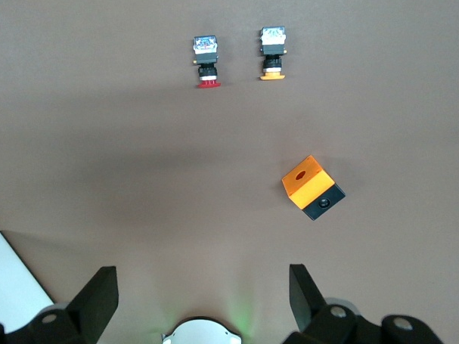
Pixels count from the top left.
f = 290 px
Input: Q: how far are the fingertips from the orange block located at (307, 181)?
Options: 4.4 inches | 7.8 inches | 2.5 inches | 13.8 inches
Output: 13.8 inches
